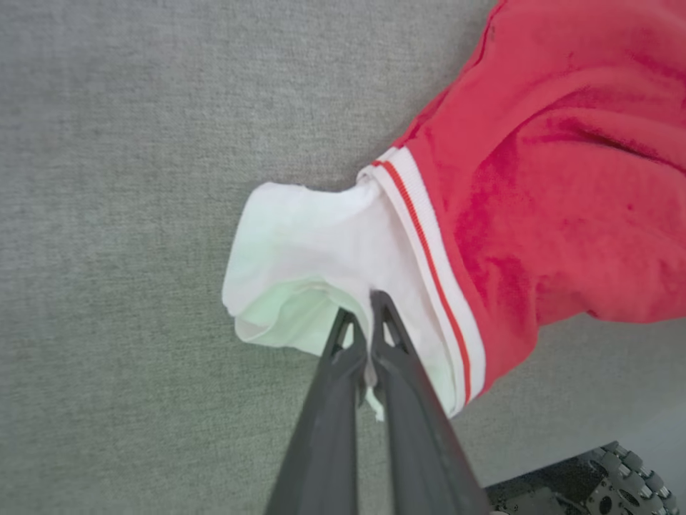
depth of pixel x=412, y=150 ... 13.9 cm
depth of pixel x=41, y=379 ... 12.6 cm
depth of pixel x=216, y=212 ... 13.9 cm
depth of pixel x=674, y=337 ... 21.3 cm
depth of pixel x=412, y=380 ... 7.2 cm
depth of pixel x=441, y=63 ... 16.5 cm
